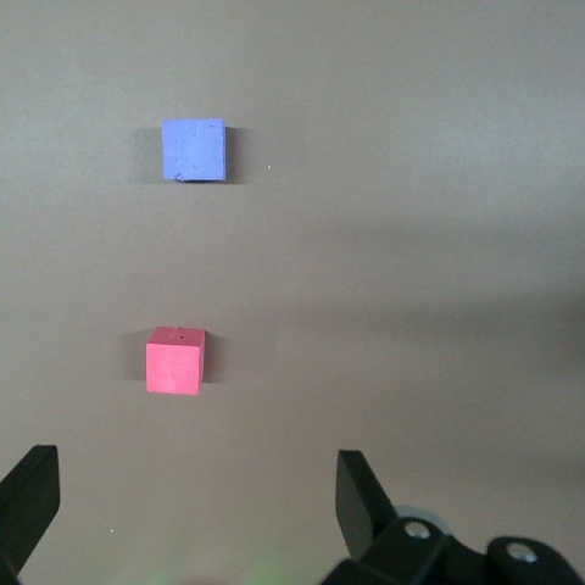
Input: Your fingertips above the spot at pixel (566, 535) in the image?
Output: Yes.
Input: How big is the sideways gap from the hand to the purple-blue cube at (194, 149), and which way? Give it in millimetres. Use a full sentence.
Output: With respect to the gripper tips, the lateral displacement of the purple-blue cube at (194, 149) is 24 mm left.
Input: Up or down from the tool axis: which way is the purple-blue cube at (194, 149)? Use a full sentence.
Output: In the tool frame, pointing straight at the purple-blue cube at (194, 149) requires the gripper to move up.
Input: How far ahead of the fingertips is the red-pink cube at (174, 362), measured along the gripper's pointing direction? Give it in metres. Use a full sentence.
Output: For the fingertips to be even with the red-pink cube at (174, 362), the arm must advance 0.364 m.
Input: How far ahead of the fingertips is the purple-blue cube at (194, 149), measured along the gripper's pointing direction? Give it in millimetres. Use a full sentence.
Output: Along the tool axis, the purple-blue cube at (194, 149) sits beyond the tool tip by 327 mm.
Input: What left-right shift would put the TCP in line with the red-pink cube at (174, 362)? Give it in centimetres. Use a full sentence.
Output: Centering the tool tip on the red-pink cube at (174, 362) calls for a sideways translation of 5.0 cm left.
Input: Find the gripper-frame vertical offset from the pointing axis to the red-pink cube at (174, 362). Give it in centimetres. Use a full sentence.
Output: The TCP, moving up or down in the tool frame to center on the red-pink cube at (174, 362), needs to go 4.3 cm down.
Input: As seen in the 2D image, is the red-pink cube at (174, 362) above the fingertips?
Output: Yes.
